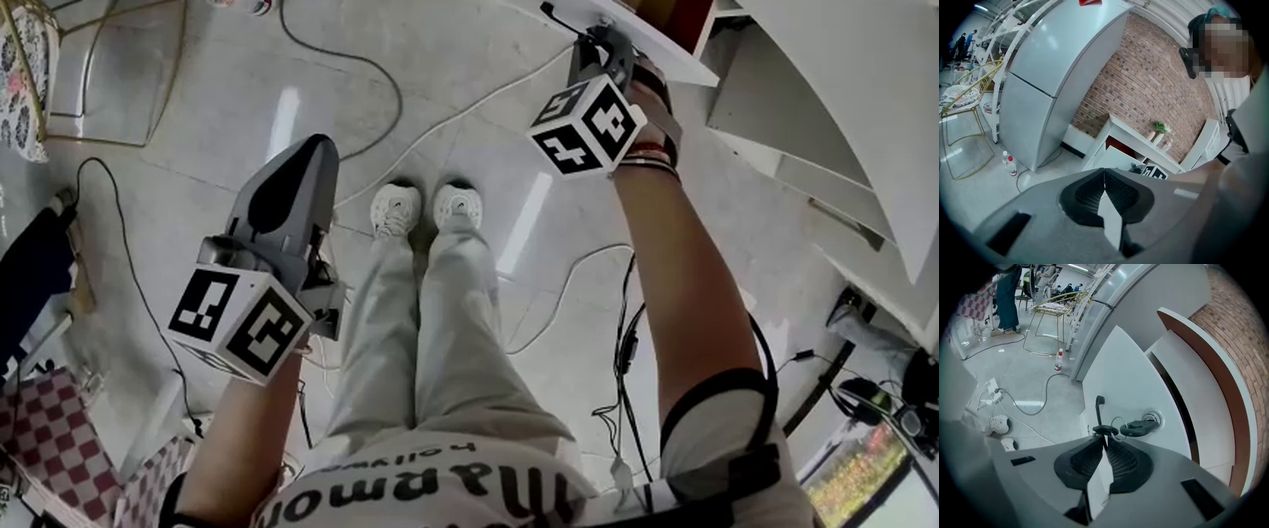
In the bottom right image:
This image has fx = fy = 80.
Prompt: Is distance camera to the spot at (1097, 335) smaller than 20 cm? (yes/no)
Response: no

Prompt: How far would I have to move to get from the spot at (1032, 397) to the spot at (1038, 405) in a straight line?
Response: 8.8 cm

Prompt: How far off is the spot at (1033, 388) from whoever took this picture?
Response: 51.3 cm

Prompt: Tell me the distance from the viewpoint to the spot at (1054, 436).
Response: 45.4 cm

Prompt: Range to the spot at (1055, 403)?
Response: 57.5 cm

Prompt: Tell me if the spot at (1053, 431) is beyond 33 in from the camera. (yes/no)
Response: no

